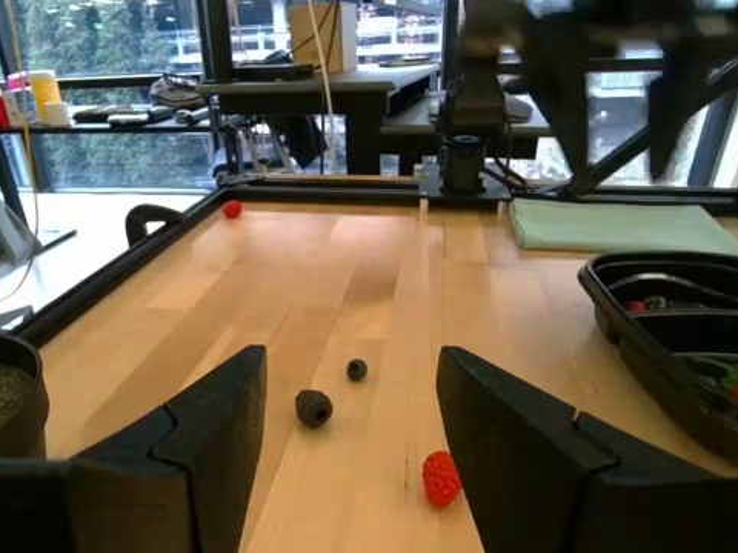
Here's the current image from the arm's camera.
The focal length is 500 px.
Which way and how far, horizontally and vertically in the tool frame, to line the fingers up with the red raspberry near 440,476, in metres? It's 0.063 m right and 0.145 m down in the gripper's frame.
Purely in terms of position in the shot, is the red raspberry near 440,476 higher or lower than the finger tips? The red raspberry near 440,476 is lower in the shot.
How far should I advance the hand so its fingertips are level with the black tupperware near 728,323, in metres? The black tupperware near 728,323 is 0.238 m ahead.
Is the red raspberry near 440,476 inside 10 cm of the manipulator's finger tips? no
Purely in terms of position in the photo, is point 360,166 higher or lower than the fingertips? In the photo, point 360,166 appears higher than the fingertips.
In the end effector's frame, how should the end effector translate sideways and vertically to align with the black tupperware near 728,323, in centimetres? Go 29.9 cm right and 9.8 cm down.
